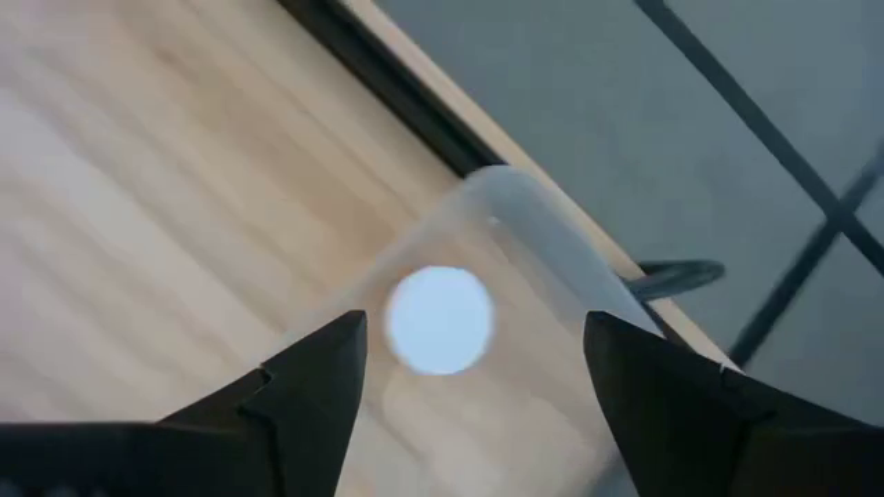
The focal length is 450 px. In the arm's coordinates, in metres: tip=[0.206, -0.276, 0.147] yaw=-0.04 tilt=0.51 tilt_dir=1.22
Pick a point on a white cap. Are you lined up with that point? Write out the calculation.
White cap: pixel (441, 320)
Where the gripper would land: (433, 317)
Offset right in the picture ~ 0.003 m
Offset up in the picture ~ -0.002 m
Picture right, in the arm's axes = (cos(yaw), sin(yaw)) = (cos(-0.04), sin(-0.04)) = (0.999, -0.040)
Picture up, in the arm's axes = (-sin(yaw), cos(yaw)) = (0.040, 0.999)
Move = offset right * picture right + offset up * picture up = 0.003 * (0.999, -0.040) + (-0.002) * (0.040, 0.999) = (0.003, -0.002) m
Target = tip + move = (0.206, -0.276) + (0.003, -0.002) = (0.209, -0.278) m
Distance to move = sqrt(0.003**2 + (-0.002)**2) = 0.004 m
Lined up (within 0.02 m)? 0.004 < 0.02, so yes
